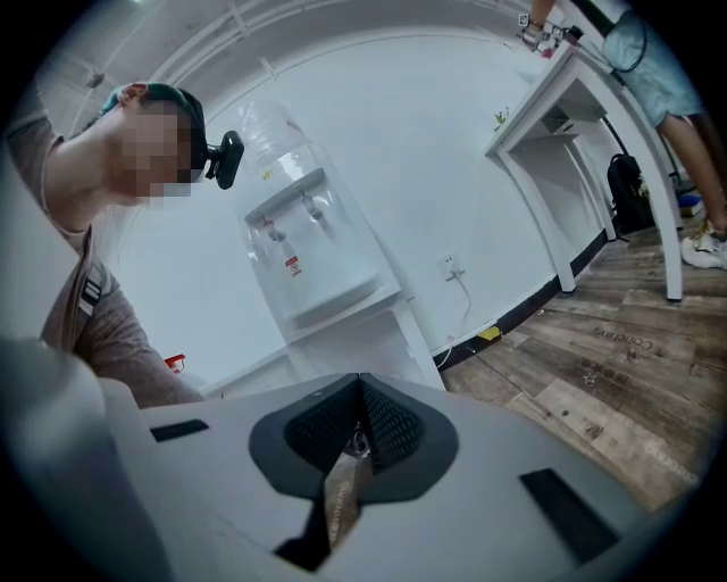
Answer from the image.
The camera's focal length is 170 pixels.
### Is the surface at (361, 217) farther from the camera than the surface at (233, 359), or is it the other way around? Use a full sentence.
Checking the surface at (361, 217) against the surface at (233, 359), the farther from the camera turns out to be the surface at (233, 359).

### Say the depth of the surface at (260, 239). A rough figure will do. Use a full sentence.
The distance from the camera to the surface at (260, 239) comes out to 0.40m.

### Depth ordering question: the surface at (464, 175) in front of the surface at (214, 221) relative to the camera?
yes

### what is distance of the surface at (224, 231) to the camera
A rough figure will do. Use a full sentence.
The surface at (224, 231) has a depth from the camera of 0.69m.

